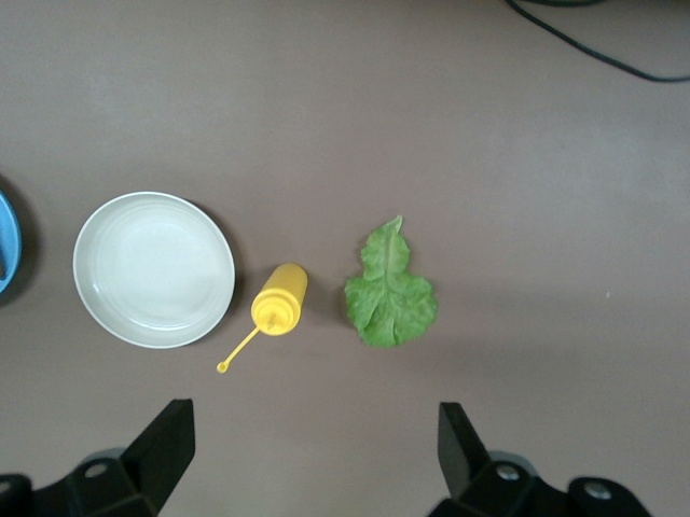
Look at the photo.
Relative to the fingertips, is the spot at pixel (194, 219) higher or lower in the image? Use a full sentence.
The spot at pixel (194, 219) is higher in the image.
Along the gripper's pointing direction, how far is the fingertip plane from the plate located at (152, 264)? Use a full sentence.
The approach depth from the fingertips to the plate located at (152, 264) is about 37.5 cm.
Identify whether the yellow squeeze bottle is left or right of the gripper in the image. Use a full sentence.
Relative to my fingers, the yellow squeeze bottle is on my left.
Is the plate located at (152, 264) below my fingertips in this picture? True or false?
False.
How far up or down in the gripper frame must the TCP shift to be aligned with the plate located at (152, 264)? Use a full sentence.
Viewed through the wrist-mounted camera, the plate located at (152, 264) is displaced vertically from the gripper's boresight by 1.1 cm up.
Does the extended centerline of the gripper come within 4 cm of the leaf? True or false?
false
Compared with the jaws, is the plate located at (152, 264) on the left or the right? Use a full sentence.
To center on the plate located at (152, 264), the arm must translate left.
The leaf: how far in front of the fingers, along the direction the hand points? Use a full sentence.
Only counting the approach direction, the leaf is forward of the fingertip plane by 37.0 cm.
